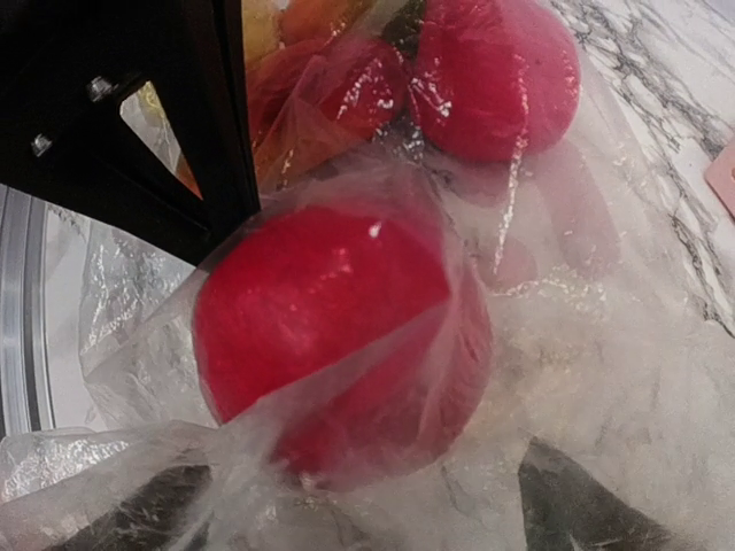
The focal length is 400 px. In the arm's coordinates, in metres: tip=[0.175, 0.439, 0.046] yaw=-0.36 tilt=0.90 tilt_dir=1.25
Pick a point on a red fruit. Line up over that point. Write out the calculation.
Red fruit: pixel (496, 83)
Going straight down, the gripper lands at: (370, 464)
Error right in the picture ≈ 0.048 m
Error up in the picture ≈ 0.120 m
Picture right, in the arm's axes = (cos(yaw), sin(yaw)) = (cos(-0.36), sin(-0.36)) = (0.936, -0.352)
Picture up, in the arm's axes = (-sin(yaw), cos(yaw)) = (0.352, 0.936)
Move = error right * picture right + error up * picture up = 0.048 * (0.936, -0.352) + 0.120 * (0.352, 0.936) = (0.087, 0.095) m
Target = tip + move = (0.175, 0.439) + (0.087, 0.095) = (0.262, 0.534) m
Length of the move = sqrt(0.087^2 + 0.095^2) = 0.129 m
Lined up before the move (within 0.02 m)? 0.129 >= 0.02, so no
